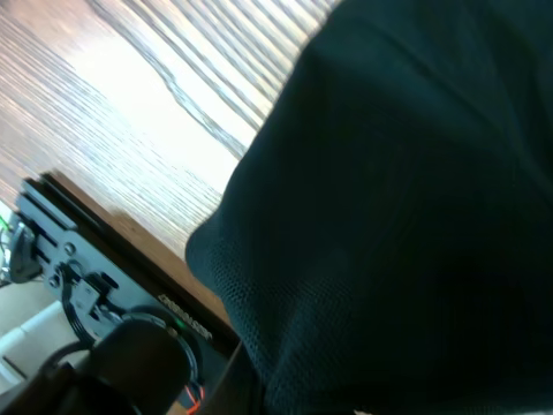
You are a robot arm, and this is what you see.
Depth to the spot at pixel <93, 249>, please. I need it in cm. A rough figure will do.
About 25 cm.
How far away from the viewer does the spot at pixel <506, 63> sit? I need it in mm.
About 171 mm.
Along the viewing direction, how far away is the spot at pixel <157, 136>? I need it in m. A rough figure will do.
About 0.24 m.
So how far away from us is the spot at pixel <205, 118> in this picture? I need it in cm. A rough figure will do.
About 22 cm.
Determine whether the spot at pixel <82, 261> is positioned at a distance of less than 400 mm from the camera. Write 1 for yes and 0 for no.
1
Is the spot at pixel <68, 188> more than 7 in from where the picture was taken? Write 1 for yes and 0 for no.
1
